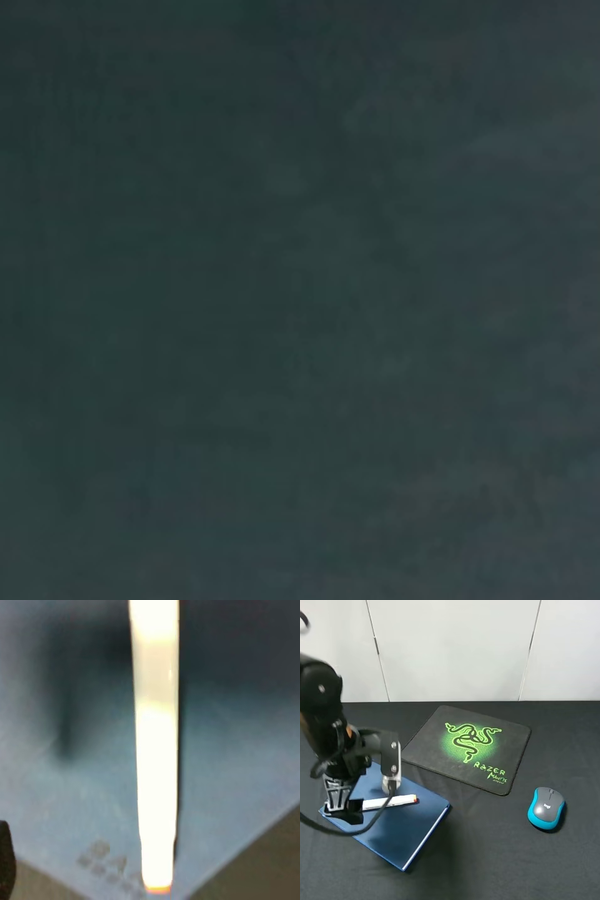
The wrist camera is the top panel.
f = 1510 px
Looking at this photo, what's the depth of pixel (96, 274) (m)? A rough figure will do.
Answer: 0.46 meters.
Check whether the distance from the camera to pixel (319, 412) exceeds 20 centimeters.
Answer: Yep.
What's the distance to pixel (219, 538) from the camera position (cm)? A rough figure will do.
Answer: 40 centimeters.
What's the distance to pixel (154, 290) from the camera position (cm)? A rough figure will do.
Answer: 45 centimeters.
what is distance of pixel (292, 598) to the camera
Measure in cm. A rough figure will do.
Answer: 39 centimeters.
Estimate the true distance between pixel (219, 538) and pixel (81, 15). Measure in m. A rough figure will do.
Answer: 0.21 meters.
